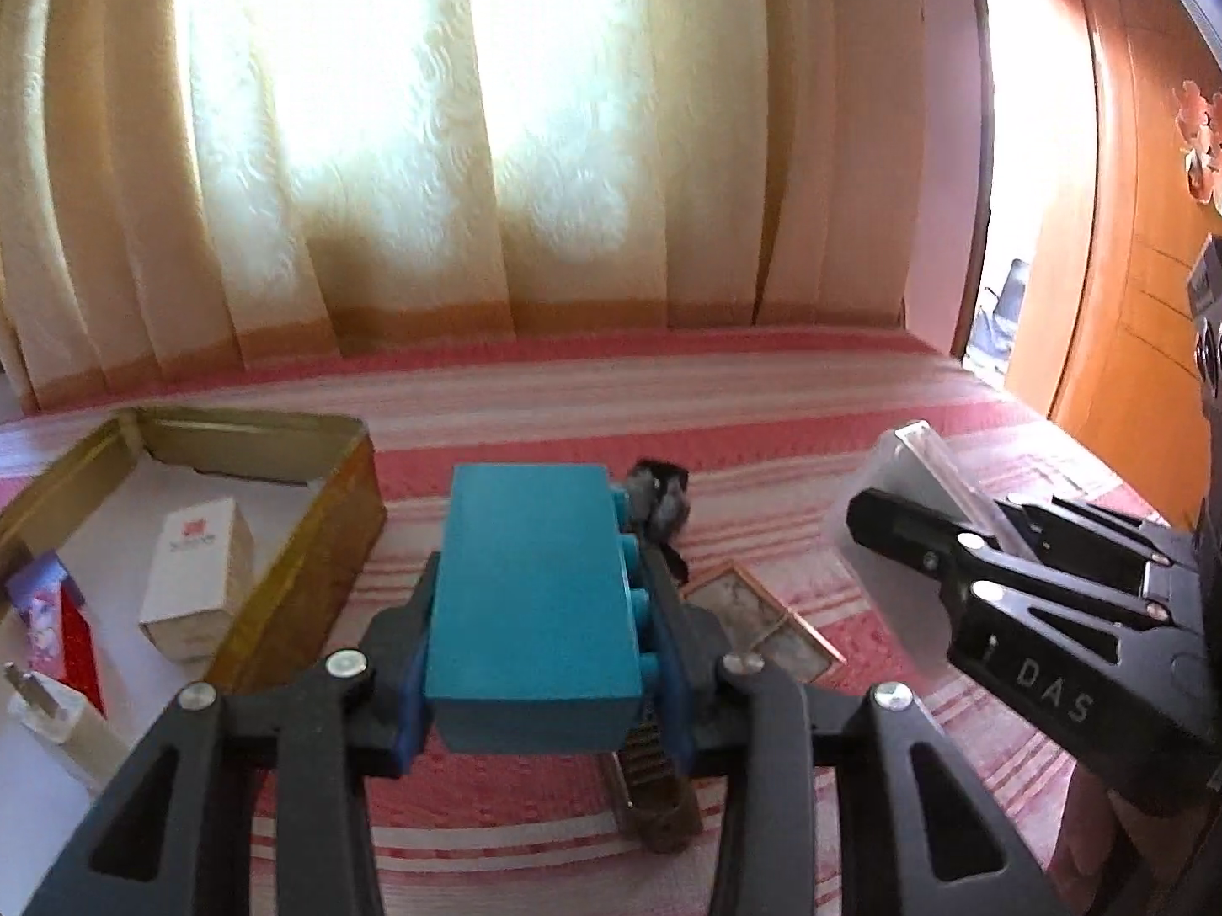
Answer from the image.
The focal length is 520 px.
Q1. Compute the norm of the vector from the white box @ (201,579) to the blue box @ (533,644). (Unit: m)
A1. 0.157 m

Q2. How wide does the blue box @ (533,644) measure, in m?
A2. 0.037 m

Q3. Of the blue box @ (533,644) and the white box @ (201,579), which is a longer way from the camera?
A3. The white box

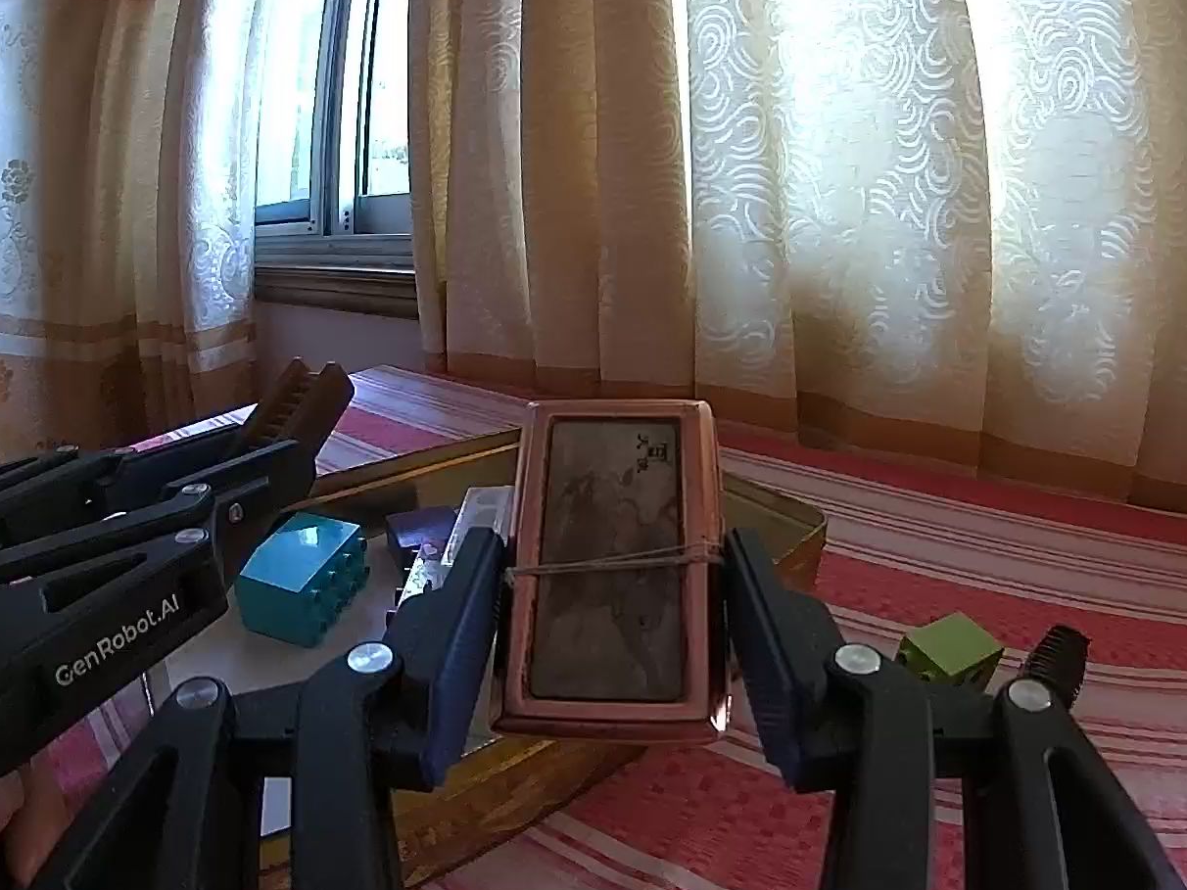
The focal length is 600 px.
Q4. Compute the norm of the vector from the copper-framed rectangular box @ (522,709) to the red-and-white striped woven bedspread @ (669,855). (Unit: m)
A4. 0.114 m

Q5. How wide does the copper-framed rectangular box @ (522,709) measure, in m?
A5. 0.038 m

Q6. Of the green block @ (952,652) and the red-and-white striped woven bedspread, which is a longer way from the camera?
A6. The green block

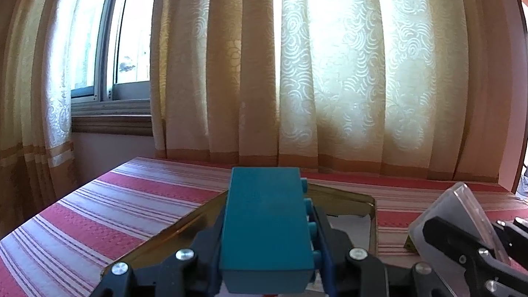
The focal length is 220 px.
Q7. How wide does the teal studded building block measure, in m?
A7. 0.037 m

